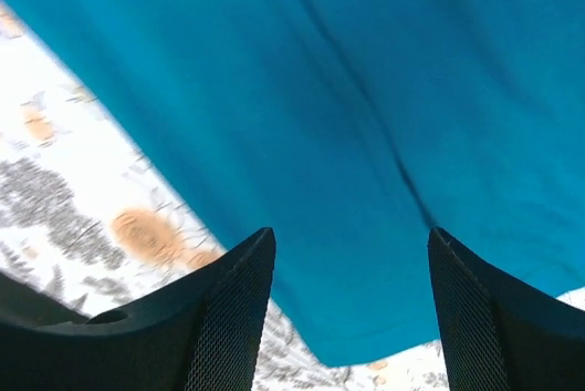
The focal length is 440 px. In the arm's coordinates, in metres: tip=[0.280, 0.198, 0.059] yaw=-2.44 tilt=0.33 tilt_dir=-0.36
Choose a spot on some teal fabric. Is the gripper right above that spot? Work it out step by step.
Teal fabric: pixel (347, 80)
Spot straight below the gripper: (371, 159)
Offset right in the image: about -0.010 m
Offset up in the image: about 0.036 m
Image right, in the arm's axes = (cos(yaw), sin(yaw)) = (cos(-2.44), sin(-2.44)) = (-0.764, -0.645)
Image up, in the arm's axes = (-sin(yaw), cos(yaw)) = (0.645, -0.764)
Move = offset right * image right + offset up * image up = -0.010 * (-0.764, -0.645) + 0.036 * (0.645, -0.764) = (0.031, -0.021) m
New position = tip + move = (0.280, 0.198) + (0.031, -0.021) = (0.311, 0.177) m
Distance to move = sqrt(0.031^2 + (-0.021)^2) = 0.037 m
Lined up (within 0.02 m)? 0.037 >= 0.02, so no
